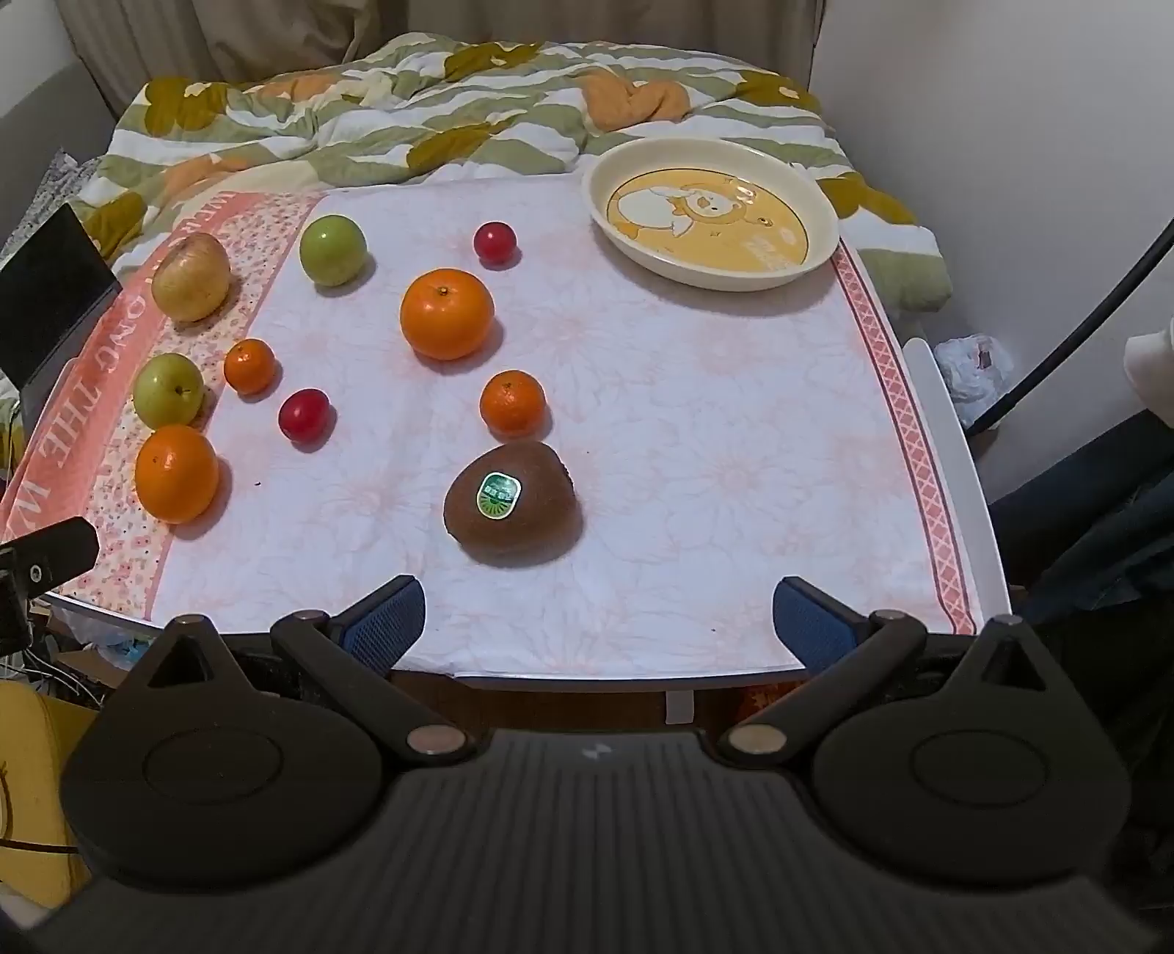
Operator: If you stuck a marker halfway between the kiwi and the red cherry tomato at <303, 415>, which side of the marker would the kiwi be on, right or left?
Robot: right
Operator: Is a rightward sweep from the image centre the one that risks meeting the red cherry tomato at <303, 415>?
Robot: no
